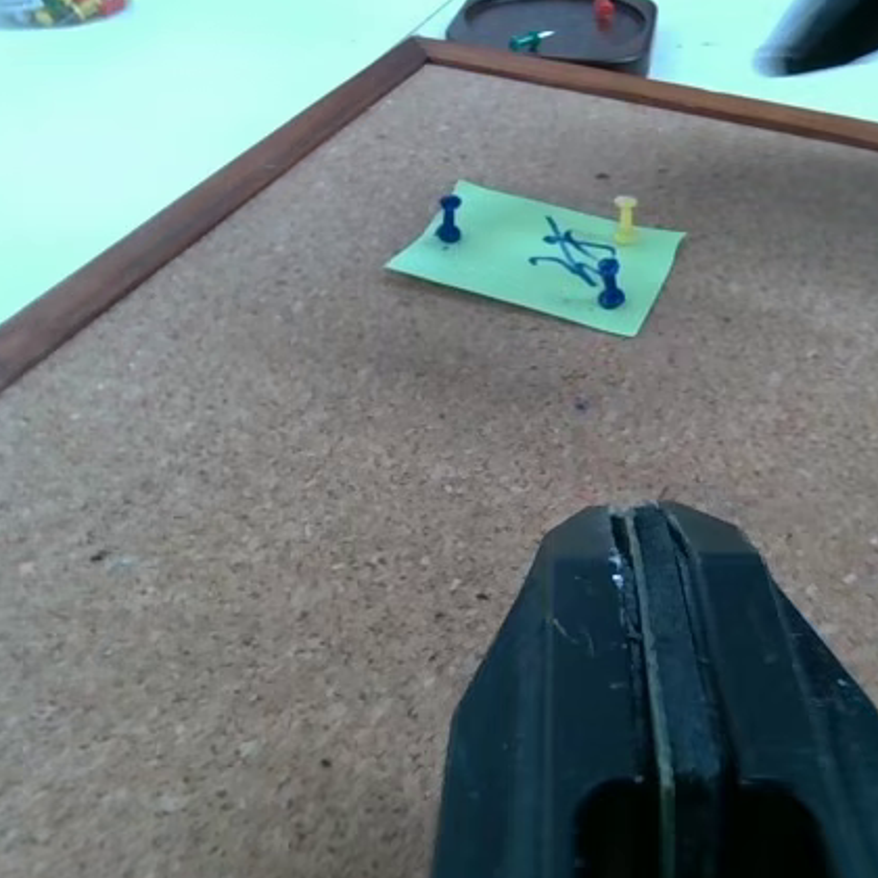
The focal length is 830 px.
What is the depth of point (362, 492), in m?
0.177
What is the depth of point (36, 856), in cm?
12.5
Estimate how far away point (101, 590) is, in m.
0.158
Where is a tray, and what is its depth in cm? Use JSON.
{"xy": [552, 17], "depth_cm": 37.6}
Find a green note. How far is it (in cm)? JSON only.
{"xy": [536, 256], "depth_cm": 23.8}
